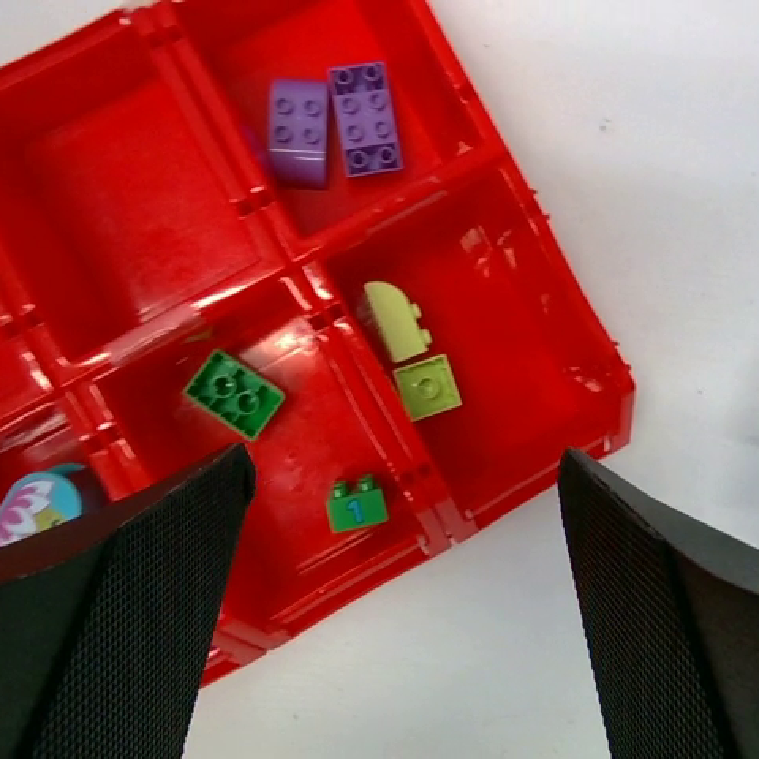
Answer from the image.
Suppose a coordinate system puts the green brick at (226, 388) at a higher x than the purple brick at (359, 87). Toward which image side, left or right, does x increase?
=> left
If someone named the wrong side of the purple brick at (359, 87) for the green brick at (226, 388) from the camera's view, which side would the error say: right or left?
=> right
Looking at a transparency of this image from its reverse side, is the red tray at (114, 237) to the left or right?
=> right
If your eyes travel down the frame, which of the green brick at (226, 388) or the purple brick at (359, 87) is the final one they meet?
=> the green brick
Say the red tray at (114, 237) is blown rightward. Does it drift toward the edge or the middle of the image?
=> the middle
